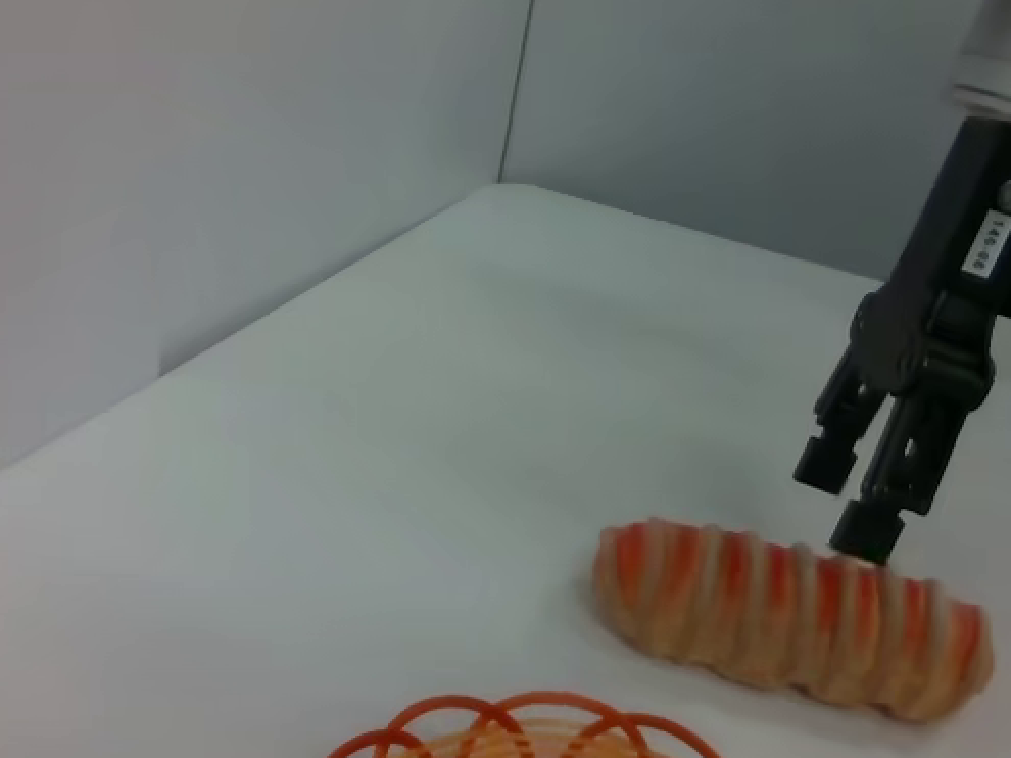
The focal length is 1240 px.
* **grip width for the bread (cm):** 5
